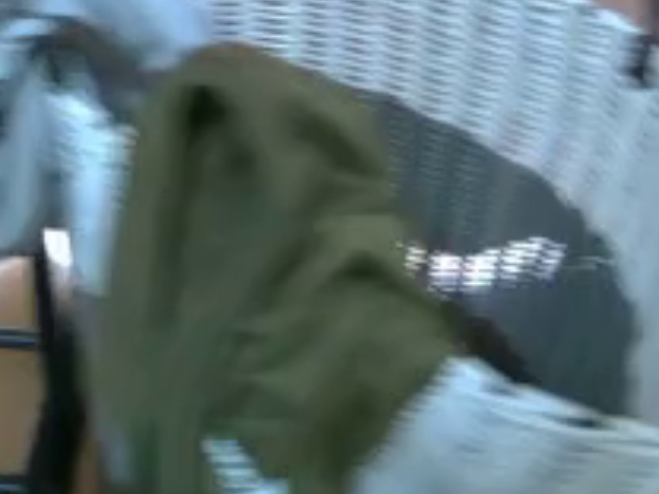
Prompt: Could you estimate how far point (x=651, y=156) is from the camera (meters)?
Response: 0.583 m, roughly.

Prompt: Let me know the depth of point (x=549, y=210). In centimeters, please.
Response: Around 67.5 cm.

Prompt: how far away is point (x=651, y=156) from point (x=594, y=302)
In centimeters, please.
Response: My estimate is 11.2 cm.

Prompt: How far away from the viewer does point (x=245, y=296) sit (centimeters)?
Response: Depth: 40.5 cm.

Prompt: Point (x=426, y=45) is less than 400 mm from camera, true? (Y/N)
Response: N.

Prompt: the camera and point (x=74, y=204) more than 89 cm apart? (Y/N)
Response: N.

